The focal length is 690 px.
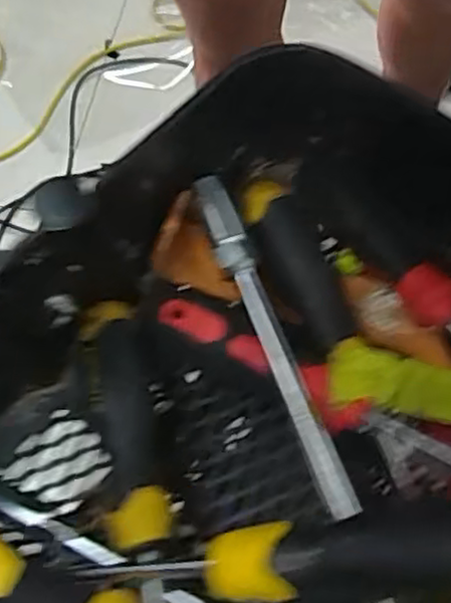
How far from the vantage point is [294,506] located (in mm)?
297

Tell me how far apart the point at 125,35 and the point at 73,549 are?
1.23 metres

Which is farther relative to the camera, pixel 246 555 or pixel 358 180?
pixel 358 180

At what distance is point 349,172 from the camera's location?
326mm

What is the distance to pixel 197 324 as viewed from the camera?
304 mm

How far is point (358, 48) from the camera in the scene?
1.30 metres

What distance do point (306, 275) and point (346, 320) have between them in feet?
0.09

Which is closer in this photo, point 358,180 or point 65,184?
point 65,184

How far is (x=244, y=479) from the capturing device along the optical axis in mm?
308

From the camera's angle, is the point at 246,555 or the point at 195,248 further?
the point at 195,248

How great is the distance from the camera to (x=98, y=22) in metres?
1.33

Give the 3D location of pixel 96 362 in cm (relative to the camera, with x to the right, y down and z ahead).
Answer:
(-5.6, 2.7, 30.8)

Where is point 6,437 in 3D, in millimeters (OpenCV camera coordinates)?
(-102, 64, 332)

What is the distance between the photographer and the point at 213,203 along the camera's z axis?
308mm

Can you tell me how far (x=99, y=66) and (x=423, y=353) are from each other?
3.831 feet

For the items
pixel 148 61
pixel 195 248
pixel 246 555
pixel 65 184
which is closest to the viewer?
pixel 246 555

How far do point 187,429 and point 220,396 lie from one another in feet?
0.07

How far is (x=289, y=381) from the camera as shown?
27.3cm

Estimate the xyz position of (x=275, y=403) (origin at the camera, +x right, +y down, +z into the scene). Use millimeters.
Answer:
(24, 47, 314)

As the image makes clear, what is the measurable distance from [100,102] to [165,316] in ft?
3.56

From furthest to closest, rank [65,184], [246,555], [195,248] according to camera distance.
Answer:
[195,248], [65,184], [246,555]

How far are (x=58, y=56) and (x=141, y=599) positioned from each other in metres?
1.21

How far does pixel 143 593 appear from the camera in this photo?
26.4 centimetres
